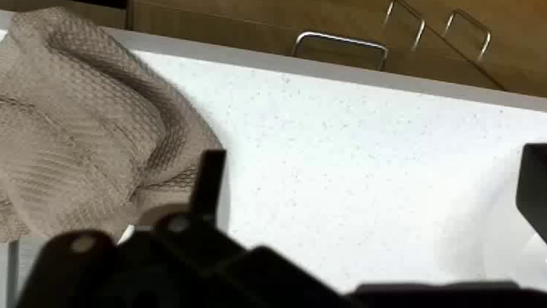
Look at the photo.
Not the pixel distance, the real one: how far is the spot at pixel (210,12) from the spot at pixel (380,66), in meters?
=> They're about 0.193 m apart.
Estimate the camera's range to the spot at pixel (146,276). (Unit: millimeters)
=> 116 mm, roughly.
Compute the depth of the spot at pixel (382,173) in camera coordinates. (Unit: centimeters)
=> Somewhere near 50.7 cm.
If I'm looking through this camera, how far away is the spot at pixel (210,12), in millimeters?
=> It's 584 mm away.
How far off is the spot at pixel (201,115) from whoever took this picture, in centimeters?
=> That's 42.8 cm.
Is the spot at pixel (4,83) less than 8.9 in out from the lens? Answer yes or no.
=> No
